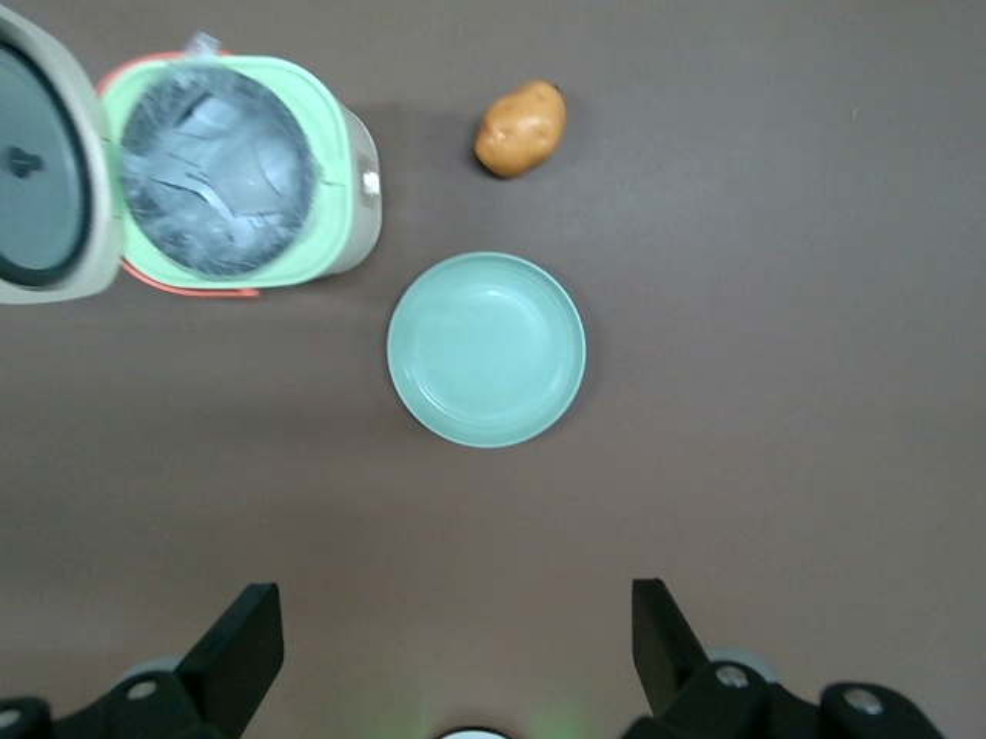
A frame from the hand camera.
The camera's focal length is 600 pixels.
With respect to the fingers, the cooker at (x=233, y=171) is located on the left.
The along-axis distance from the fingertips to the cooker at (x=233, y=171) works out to 10.8 inches.
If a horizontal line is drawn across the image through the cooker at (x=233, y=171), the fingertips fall below it.
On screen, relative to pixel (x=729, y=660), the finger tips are higher.
